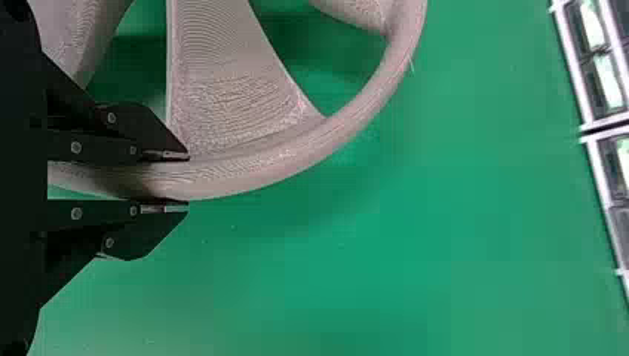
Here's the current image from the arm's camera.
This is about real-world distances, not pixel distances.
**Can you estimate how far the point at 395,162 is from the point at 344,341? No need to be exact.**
Straight line: 183 mm.

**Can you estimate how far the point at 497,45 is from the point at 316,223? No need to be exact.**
Straight line: 309 mm.

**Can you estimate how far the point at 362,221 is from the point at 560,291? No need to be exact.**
Straight line: 244 mm.

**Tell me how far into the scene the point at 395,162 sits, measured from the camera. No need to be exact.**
I'd say 335 mm.

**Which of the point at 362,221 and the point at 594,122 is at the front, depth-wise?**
The nearer one is the point at 362,221.

